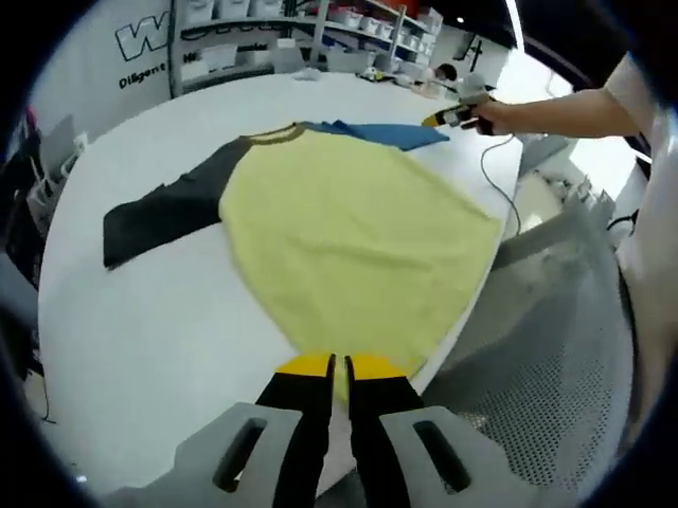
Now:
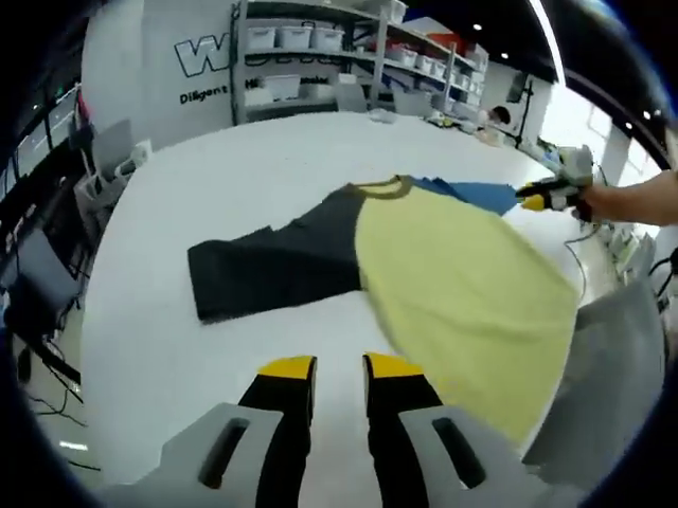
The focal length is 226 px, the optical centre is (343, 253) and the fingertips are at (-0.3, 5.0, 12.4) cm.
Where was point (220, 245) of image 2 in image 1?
[125, 206]
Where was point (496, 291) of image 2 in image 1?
[383, 220]
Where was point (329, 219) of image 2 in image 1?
[213, 169]
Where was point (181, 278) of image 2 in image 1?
[97, 240]
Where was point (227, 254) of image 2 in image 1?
[128, 212]
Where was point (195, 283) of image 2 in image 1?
[105, 240]
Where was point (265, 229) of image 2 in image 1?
[159, 187]
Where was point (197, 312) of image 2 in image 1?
[103, 262]
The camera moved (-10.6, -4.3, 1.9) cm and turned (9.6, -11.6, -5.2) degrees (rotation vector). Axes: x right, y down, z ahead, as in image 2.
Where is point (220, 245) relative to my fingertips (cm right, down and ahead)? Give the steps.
In image 1: (125, 206)
Lens distortion: too large to triangulate
Estimated depth ~ 24.5 cm
Right of the camera ~ -14.9 cm
Down from the camera ~ -1.0 cm
Offset = (right, down, depth) - fingertips = (-14.9, -1.0, 24.5) - (-0.3, 5.0, 12.4) = (-14.6, -6.0, 12.1) cm
Between the fingers? no
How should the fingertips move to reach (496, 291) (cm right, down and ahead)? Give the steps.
In image 1: (383, 220)
Lens distortion: too large to triangulate
Estimated depth ~ 24.3 cm
Right of the camera ~ 20.0 cm
Down from the camera ~ 5.0 cm
Offset = (right, down, depth) - fingertips = (20.0, 5.0, 24.3) - (-0.3, 5.0, 12.4) = (20.3, 0.0, 11.9) cm
Between the fingers? no
